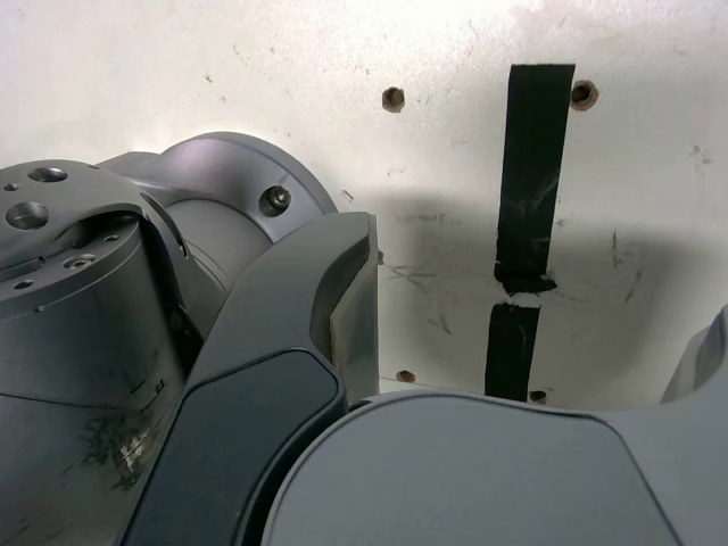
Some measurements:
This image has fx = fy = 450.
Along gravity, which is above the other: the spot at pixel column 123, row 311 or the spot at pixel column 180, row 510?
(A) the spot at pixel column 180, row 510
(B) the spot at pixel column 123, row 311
(A)

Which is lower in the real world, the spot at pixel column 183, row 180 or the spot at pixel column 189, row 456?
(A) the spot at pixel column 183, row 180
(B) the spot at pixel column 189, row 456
(A)

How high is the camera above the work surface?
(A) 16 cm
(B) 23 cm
(A)

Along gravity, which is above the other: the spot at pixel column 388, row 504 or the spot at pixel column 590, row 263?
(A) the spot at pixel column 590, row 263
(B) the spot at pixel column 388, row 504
(B)

